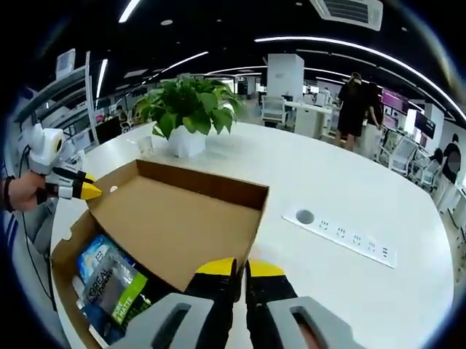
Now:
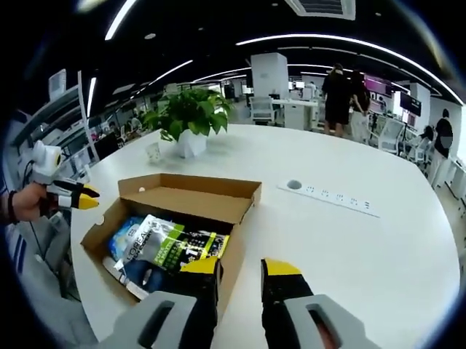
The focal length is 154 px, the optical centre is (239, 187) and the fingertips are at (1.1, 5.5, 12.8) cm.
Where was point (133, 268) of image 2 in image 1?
[93, 312]
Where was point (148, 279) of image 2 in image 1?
[108, 332]
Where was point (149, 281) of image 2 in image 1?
[109, 334]
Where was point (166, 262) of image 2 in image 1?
[125, 321]
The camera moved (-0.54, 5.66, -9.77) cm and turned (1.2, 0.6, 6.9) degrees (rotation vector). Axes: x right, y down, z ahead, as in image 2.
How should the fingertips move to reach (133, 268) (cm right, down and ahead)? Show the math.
Match in image 1: (93, 312)
Lens distortion: too large to triangulate
Estimated depth ≈ 15.8 cm
Right of the camera ≈ -15.1 cm
Down from the camera ≈ 11.6 cm
Offset = (right, down, depth) - fingertips = (-15.1, 11.6, 15.8) - (1.1, 5.5, 12.8) = (-16.2, 6.1, 3.0) cm
Would the fingertips close on that exact spot? no
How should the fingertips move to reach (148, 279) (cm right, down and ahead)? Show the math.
Match in image 1: (108, 332)
Lens distortion: too large to triangulate
Estimated depth ≈ 14.8 cm
Right of the camera ≈ -11.8 cm
Down from the camera ≈ 12.0 cm
Offset = (right, down, depth) - fingertips = (-11.8, 12.0, 14.8) - (1.1, 5.5, 12.8) = (-12.9, 6.5, 2.0) cm
Would the fingertips close on that exact spot? no
